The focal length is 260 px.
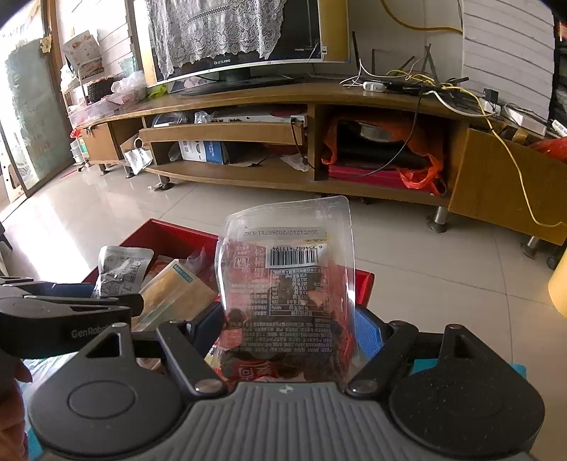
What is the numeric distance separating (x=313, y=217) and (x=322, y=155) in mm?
616

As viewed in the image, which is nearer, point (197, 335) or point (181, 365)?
point (181, 365)

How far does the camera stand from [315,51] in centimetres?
65.9

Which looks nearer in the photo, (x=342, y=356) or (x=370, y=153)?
(x=342, y=356)

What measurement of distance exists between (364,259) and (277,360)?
0.608m

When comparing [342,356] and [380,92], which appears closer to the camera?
[342,356]

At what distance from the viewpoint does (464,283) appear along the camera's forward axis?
0.588 metres

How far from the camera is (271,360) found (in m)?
0.121

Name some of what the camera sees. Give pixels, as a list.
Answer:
- clear packet [286, 283]

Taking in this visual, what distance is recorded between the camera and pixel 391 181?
67.4 cm

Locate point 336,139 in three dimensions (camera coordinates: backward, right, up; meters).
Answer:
(-0.668, 0.135, 0.290)

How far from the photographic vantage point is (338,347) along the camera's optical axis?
125 mm

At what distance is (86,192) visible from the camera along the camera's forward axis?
1.275 m

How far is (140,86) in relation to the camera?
3.393ft

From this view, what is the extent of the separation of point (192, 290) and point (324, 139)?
58.0 centimetres

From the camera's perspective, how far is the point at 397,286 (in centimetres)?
61.4

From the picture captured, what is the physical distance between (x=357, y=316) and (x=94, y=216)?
132.5 cm

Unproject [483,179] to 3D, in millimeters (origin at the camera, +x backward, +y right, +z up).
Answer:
(-507, 490, 165)
